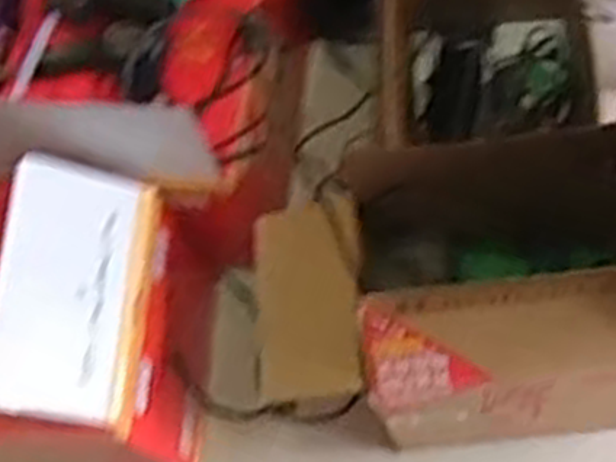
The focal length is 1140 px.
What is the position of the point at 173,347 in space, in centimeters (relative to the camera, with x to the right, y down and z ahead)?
(-15.9, 14.4, 144.6)

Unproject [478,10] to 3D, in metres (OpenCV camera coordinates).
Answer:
(0.237, -0.305, 1.573)

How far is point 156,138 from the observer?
1.288 meters

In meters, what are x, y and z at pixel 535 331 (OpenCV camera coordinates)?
(0.231, 0.103, 1.138)

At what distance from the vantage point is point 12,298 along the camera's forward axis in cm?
123.1

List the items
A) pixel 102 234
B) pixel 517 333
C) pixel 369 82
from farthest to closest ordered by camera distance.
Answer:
1. pixel 369 82
2. pixel 102 234
3. pixel 517 333

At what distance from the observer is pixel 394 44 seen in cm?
157.4

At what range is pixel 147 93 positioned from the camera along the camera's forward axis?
4.601 ft

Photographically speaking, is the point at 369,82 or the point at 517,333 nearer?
the point at 517,333

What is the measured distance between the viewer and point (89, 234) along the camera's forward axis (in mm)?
1303

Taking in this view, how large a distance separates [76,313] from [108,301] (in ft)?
0.135

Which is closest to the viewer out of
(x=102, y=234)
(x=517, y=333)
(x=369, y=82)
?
(x=517, y=333)

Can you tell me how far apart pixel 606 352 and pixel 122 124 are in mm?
570

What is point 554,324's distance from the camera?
3.700ft

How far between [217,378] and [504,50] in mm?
597

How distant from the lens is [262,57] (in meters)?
1.410

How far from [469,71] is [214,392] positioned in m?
0.559

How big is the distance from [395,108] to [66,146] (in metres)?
0.462

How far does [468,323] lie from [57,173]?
47.7 cm

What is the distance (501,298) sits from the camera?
3.706 feet

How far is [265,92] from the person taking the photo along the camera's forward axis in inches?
56.48
